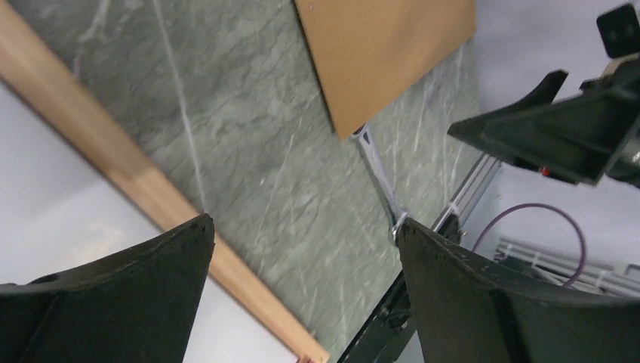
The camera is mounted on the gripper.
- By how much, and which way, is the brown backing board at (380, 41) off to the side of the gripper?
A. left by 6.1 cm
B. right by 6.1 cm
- B
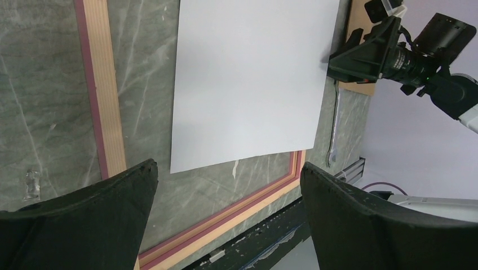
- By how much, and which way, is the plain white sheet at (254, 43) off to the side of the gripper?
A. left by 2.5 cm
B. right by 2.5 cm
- B
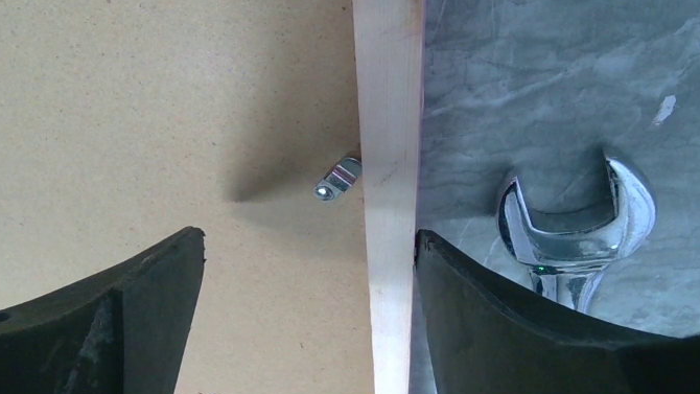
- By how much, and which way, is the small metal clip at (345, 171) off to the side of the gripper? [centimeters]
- right by 1.2 cm
